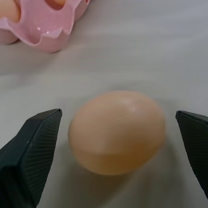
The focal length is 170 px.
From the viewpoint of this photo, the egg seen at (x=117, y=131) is 3.2 in away.
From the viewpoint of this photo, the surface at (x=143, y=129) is 3.3 in away.
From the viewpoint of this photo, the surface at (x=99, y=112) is 3.5 in away.
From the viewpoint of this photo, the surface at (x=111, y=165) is 3.2 in away.
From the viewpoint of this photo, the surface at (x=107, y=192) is 3.2 in away.
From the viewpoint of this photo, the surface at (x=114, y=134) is 3.2 in away.
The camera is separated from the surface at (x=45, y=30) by 6.0 in.
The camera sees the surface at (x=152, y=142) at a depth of 3.3 in.
